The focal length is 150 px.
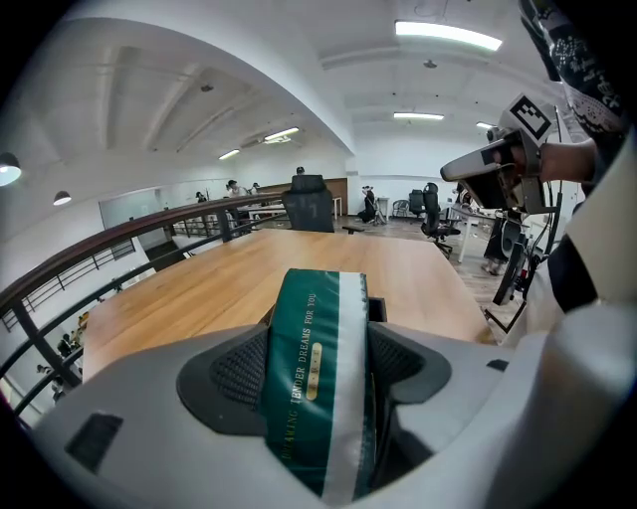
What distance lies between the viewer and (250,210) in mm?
2685

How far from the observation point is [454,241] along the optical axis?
8.973ft

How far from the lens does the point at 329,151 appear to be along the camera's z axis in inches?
179.08

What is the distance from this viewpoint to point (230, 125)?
10.856 ft

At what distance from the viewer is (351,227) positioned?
1.33 metres

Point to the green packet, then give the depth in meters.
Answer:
[310, 369], 0.071 meters

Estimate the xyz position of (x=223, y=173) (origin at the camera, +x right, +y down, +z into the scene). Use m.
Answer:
(-3.987, -3.435, 5.426)

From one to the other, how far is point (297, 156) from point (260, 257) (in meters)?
5.56

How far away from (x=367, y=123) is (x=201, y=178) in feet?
20.52

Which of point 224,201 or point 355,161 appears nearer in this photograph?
point 224,201

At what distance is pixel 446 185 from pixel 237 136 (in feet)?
23.06

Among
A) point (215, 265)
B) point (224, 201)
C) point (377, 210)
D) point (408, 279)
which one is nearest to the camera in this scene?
point (408, 279)

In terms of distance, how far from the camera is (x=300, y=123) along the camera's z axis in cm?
374.2

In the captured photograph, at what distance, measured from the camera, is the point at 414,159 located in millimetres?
3656

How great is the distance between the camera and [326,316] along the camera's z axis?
3.46 inches

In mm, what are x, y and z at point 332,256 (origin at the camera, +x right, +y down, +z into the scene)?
(57, 14, 513)

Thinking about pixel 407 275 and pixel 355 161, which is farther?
pixel 355 161

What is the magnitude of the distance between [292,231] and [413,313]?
2.453 feet
